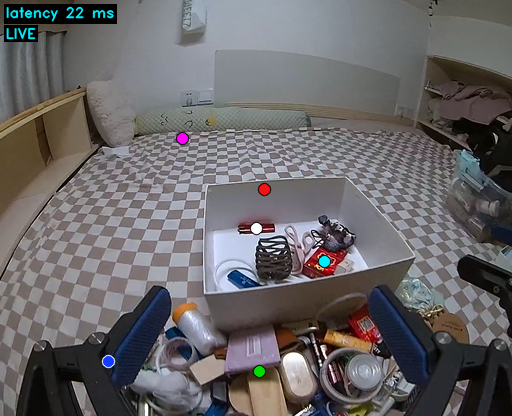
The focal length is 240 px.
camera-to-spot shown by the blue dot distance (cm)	5.8
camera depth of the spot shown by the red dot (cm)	48.8
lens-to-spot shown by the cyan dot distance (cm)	41.7
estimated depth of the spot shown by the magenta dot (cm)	99.7
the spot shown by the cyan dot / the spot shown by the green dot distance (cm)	23.9
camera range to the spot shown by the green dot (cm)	23.8
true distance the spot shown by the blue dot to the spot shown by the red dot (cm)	44.5
